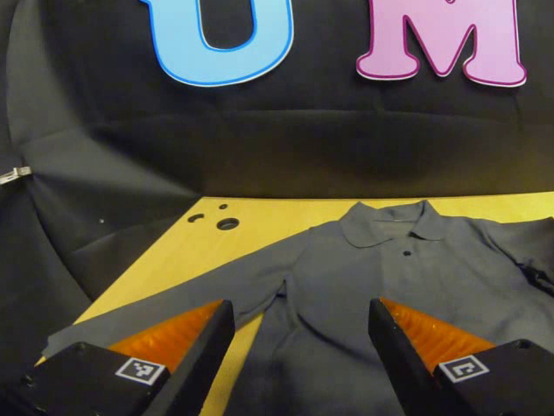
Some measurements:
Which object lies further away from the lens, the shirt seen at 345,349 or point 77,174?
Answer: point 77,174
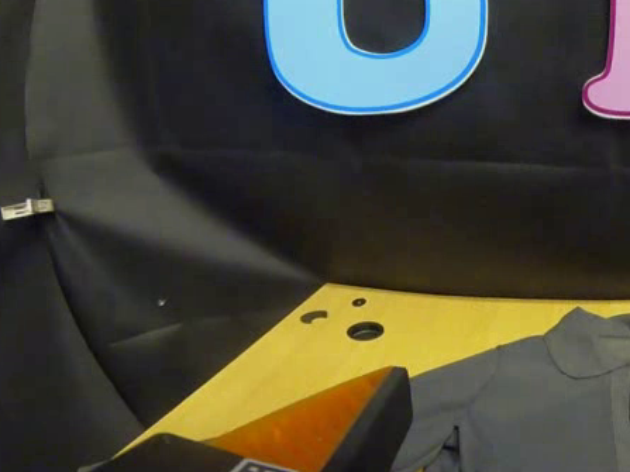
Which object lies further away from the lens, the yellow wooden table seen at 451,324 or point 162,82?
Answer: point 162,82
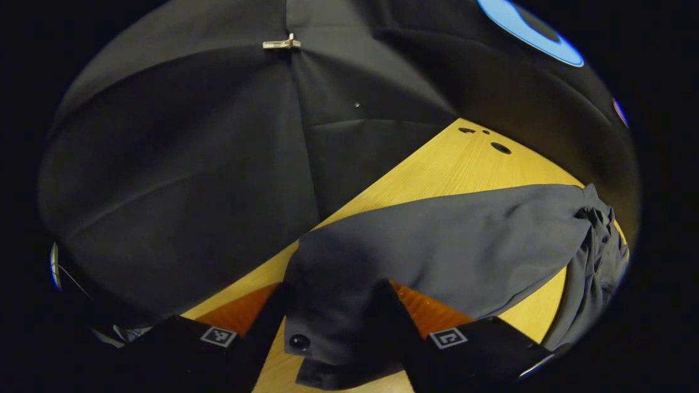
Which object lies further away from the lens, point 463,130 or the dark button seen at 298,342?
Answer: point 463,130
